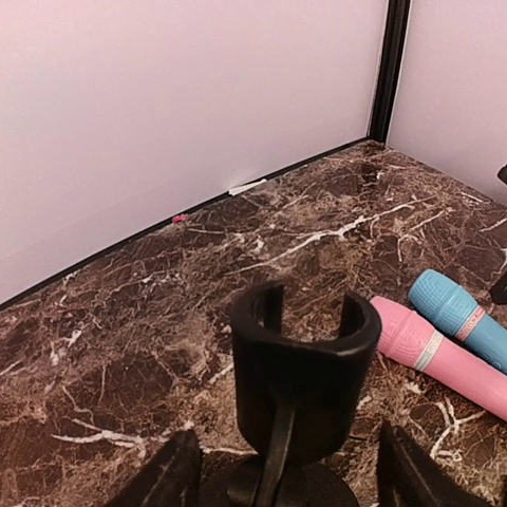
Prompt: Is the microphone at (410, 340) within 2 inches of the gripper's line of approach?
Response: No.

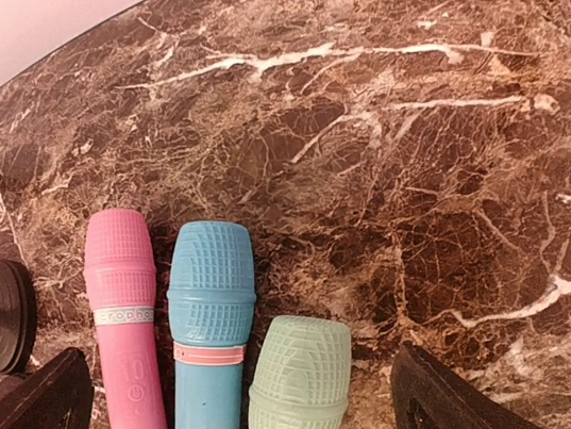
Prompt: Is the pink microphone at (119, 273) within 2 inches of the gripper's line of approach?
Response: No.

